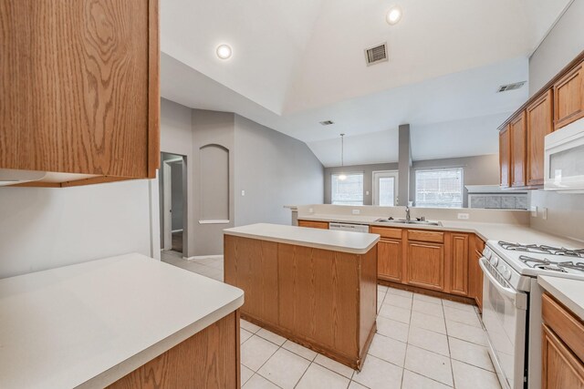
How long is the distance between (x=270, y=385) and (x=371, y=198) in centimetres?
665

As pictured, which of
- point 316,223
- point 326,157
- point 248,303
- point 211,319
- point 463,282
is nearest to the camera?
point 211,319

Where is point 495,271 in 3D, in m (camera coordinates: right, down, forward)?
(1.42, 0.54, 1.52)

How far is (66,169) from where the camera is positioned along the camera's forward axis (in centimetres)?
42

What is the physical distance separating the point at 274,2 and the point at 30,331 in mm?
3655

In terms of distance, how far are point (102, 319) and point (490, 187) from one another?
23.4 ft

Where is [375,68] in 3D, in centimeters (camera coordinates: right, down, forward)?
(120, -181, 314)

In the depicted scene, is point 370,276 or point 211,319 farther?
point 370,276

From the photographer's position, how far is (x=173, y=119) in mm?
3842

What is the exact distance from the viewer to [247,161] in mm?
4559

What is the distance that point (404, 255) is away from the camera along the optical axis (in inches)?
111

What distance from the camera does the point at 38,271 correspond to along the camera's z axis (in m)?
1.05

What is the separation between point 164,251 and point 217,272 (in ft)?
6.40

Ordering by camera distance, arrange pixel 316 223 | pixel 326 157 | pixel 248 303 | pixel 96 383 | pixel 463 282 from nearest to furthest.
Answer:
pixel 96 383
pixel 248 303
pixel 463 282
pixel 316 223
pixel 326 157

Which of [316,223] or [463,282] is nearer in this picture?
[463,282]

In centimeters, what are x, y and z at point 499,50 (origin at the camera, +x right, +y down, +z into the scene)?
(231, -160, 243)

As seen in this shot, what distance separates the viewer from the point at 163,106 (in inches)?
144

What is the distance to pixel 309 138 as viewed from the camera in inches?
241

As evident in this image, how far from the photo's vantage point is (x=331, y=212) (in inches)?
158

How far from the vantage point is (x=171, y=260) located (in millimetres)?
4082

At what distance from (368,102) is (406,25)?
3.57ft

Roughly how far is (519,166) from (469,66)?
4.43 ft

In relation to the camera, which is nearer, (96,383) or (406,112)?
(96,383)
